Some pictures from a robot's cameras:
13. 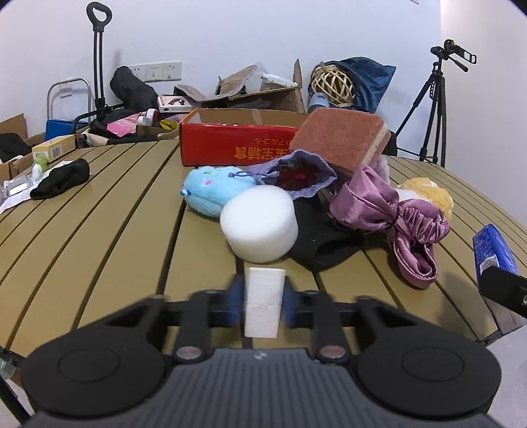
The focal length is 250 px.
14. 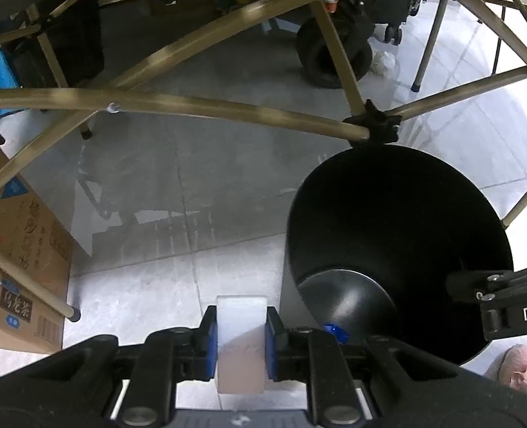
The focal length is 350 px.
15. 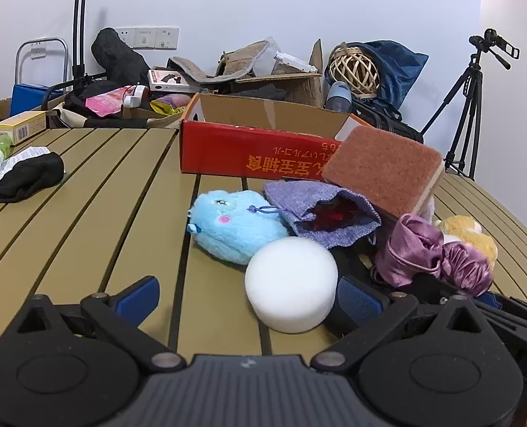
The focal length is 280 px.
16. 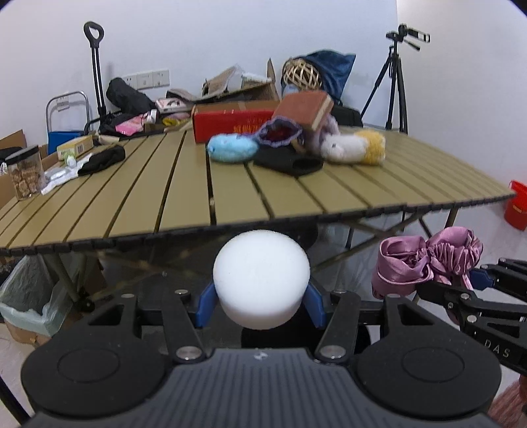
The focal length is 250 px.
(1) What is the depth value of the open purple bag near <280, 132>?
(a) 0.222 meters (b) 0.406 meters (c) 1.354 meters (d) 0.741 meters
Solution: (b)
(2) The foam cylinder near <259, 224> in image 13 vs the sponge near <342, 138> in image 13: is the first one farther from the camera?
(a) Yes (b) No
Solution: (b)
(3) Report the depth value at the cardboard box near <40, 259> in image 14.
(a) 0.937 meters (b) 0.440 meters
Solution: (b)
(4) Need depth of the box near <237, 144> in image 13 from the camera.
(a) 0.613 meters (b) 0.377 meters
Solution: (b)
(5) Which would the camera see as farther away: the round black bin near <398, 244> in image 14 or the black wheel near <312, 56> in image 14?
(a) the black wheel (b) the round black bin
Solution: (a)
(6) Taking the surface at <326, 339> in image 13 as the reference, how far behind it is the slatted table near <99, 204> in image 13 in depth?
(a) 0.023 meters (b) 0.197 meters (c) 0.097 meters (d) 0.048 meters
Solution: (b)
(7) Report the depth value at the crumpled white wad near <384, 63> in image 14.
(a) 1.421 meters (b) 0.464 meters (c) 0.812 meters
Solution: (c)
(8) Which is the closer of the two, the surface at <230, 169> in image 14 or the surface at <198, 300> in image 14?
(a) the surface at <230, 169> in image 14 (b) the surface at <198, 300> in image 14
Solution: (b)
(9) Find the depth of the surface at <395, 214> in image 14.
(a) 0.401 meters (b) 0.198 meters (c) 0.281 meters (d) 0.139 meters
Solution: (a)
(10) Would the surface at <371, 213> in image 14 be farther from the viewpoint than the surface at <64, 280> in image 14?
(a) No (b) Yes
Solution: (a)
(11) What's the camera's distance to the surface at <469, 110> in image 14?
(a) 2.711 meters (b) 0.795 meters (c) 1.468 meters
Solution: (b)
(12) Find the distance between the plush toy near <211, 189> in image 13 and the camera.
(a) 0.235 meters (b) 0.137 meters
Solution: (a)
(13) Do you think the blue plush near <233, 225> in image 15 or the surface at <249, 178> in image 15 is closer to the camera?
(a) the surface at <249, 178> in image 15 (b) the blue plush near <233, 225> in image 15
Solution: (b)
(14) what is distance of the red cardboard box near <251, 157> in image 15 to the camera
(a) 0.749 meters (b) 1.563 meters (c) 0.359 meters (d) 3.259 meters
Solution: (c)
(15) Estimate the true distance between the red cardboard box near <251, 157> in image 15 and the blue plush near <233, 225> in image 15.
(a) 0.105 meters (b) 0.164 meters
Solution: (b)
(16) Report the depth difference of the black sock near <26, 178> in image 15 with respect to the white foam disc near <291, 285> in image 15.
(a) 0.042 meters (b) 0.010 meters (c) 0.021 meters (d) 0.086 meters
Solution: (d)
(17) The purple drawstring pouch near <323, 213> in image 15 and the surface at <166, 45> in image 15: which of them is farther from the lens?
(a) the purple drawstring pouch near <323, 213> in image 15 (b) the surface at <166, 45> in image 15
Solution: (b)
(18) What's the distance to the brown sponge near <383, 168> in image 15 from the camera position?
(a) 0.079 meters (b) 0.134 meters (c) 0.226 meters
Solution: (c)
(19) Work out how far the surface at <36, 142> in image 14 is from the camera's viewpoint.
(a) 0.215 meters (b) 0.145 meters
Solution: (a)
